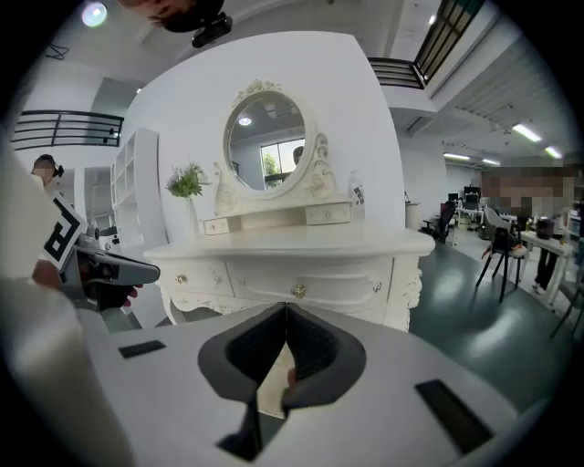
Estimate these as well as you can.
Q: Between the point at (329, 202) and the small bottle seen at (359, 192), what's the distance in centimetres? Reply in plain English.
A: Measured point to point, the point at (329, 202) and the small bottle seen at (359, 192) are 15.3 centimeters apart.
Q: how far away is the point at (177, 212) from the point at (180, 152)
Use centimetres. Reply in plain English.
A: The 3D distance between the point at (180, 152) and the point at (177, 212) comes to 47.9 centimeters.
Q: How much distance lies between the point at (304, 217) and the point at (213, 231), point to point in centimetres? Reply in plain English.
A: Going straight from the point at (304, 217) to the point at (213, 231) covers 45.7 centimeters.
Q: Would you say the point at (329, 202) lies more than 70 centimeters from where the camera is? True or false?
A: False
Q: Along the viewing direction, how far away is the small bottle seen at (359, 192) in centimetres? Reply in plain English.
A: The range from the camera to the small bottle seen at (359, 192) is 52.2 centimeters.
